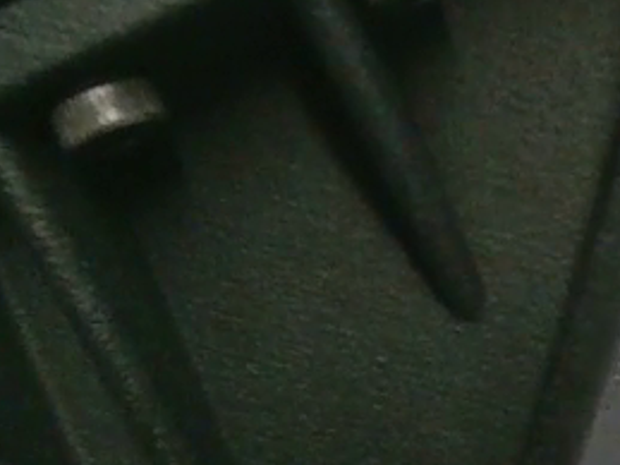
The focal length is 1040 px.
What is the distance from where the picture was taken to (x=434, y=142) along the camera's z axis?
0.239 feet

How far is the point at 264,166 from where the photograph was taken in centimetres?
7.4

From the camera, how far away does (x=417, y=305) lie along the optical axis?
7.3 cm

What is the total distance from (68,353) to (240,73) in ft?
0.079

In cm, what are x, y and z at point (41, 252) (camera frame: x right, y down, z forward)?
(-1.8, 0.2, 7.3)

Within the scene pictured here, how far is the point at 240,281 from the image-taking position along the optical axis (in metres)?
0.076

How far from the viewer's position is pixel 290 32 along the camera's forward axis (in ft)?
0.230

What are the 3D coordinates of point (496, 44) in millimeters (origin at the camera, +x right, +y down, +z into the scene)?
(13, -13, 71)

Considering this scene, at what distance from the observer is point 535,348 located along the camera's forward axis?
73 mm

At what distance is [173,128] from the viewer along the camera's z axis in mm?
75

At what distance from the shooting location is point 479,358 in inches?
2.88

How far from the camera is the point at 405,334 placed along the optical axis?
0.074 meters

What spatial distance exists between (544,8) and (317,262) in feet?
0.077

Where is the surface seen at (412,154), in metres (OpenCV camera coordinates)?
(0.007, -0.005, 0.070)

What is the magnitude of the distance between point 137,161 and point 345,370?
2.1cm

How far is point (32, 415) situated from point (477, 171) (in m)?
0.037

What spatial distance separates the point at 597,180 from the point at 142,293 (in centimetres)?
3.3
